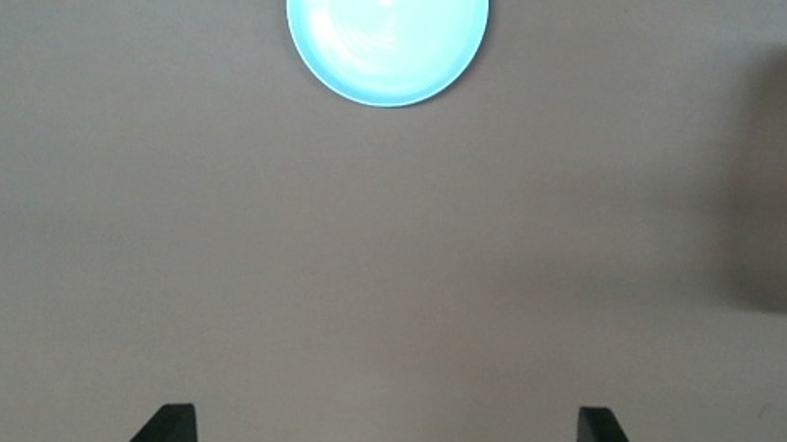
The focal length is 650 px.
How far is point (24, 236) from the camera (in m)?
0.67
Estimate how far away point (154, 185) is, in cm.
64.9
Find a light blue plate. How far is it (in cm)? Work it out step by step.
Position in the image: (385, 4)
Edge pixels: (287, 2), (487, 2)
Span in pixels = 487 - 287 = 200 px
True span ≈ 18.4 cm
Depth = focal length * true span / span in pixels = 650 * 18.4 / 200 = 59.8 cm
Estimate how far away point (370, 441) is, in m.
0.68
